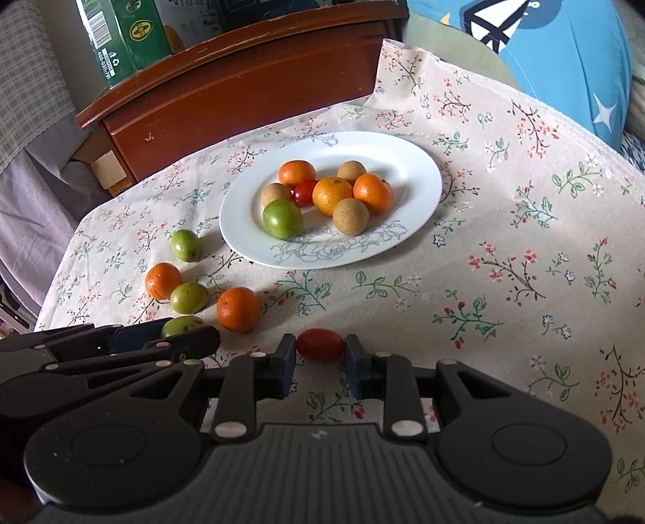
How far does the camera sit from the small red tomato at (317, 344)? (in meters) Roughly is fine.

That's 0.14 meters.

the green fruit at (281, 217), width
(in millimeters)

Probably around 31 millimeters.

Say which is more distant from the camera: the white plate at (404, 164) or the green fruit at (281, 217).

The white plate is further.

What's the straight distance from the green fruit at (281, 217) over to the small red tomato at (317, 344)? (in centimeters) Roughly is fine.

Close to 11 centimeters.

